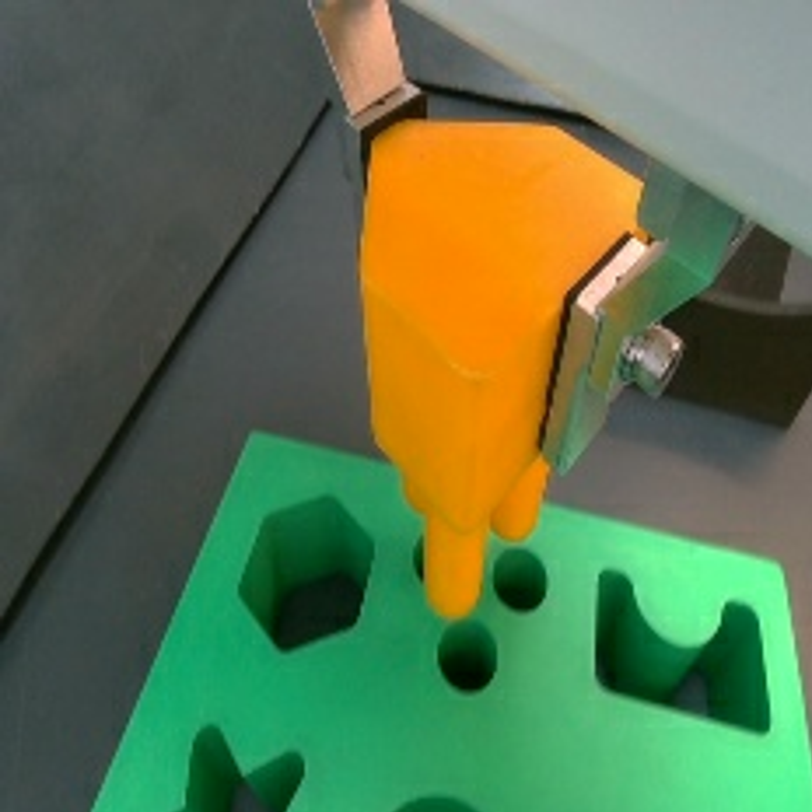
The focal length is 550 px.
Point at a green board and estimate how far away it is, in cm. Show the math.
Position in the image: (621, 712)
Opposite edges: (155, 665), (796, 665)
Size in pixels = 796 - 155 = 641 px
Actual size ≈ 23.2 cm
Depth = focal length · actual size / size in pixels = 550 · 23.2 / 641 = 19.9 cm
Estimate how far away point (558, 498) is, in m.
0.29
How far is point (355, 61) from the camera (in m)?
0.13
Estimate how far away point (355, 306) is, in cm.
35.9
